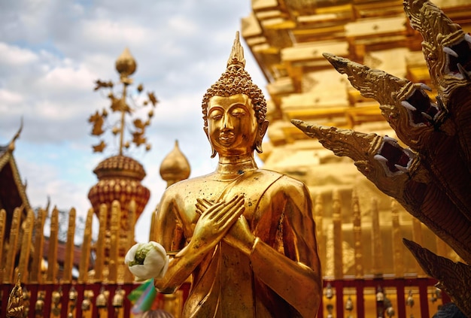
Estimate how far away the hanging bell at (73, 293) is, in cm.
403.1
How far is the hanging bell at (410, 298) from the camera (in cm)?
368.2
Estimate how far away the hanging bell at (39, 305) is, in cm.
406.2
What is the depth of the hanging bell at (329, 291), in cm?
376.6
